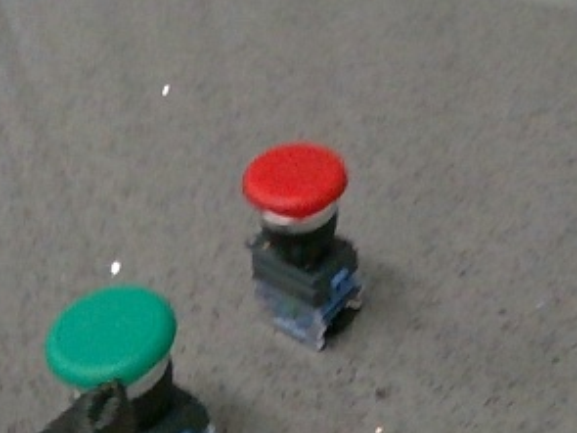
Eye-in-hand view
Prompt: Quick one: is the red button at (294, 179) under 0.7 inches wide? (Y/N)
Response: N.

